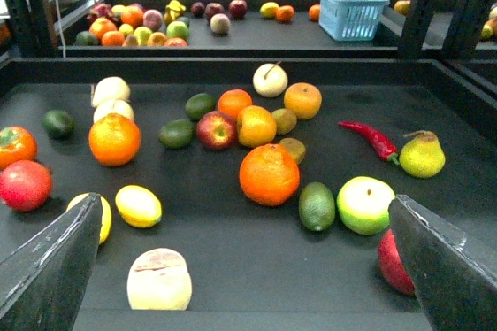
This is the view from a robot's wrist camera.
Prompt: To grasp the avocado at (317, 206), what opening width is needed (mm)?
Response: 56 millimeters

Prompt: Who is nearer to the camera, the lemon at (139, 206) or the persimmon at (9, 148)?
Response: The lemon

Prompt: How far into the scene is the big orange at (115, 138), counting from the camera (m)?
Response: 0.665 meters

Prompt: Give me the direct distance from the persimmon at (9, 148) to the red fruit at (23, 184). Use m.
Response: 0.121 meters

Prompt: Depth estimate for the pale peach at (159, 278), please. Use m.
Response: 0.411 meters

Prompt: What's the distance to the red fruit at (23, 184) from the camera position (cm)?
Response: 55.8 centimeters

